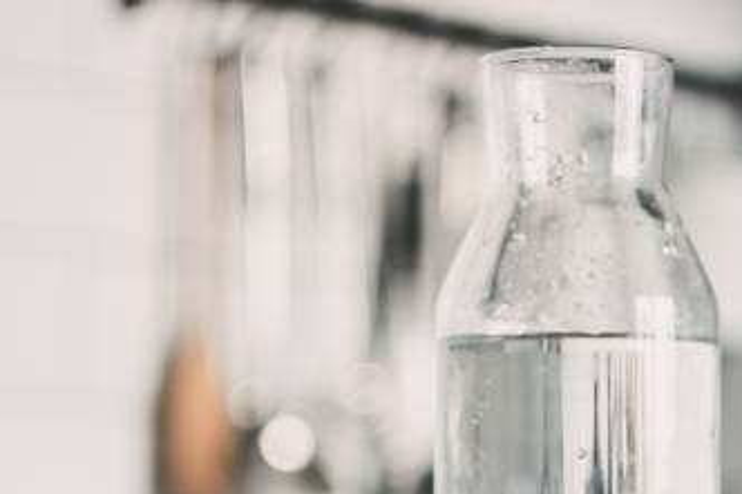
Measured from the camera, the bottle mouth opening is 106.5 cm away.
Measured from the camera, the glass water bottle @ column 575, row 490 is 103.5 cm away.
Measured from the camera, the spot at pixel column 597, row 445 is 103.8 cm away.
